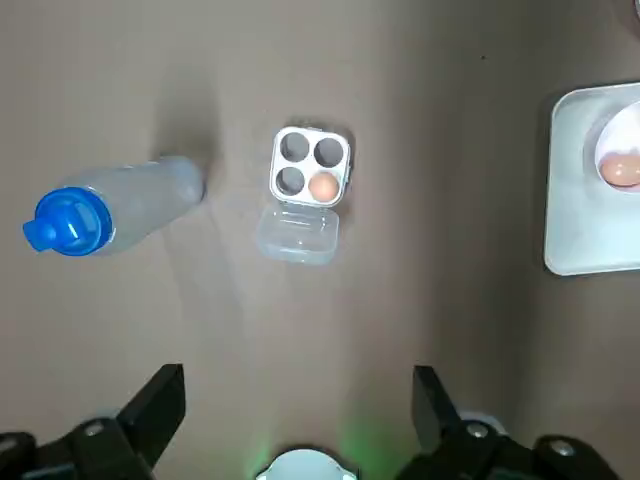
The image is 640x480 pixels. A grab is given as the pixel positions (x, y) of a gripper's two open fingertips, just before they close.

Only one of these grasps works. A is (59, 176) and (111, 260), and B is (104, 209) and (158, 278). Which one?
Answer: A

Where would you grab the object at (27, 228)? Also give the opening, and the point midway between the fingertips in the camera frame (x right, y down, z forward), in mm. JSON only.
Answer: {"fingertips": [[68, 172], [111, 261]], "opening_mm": 90, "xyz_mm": [-219, -26, 365]}

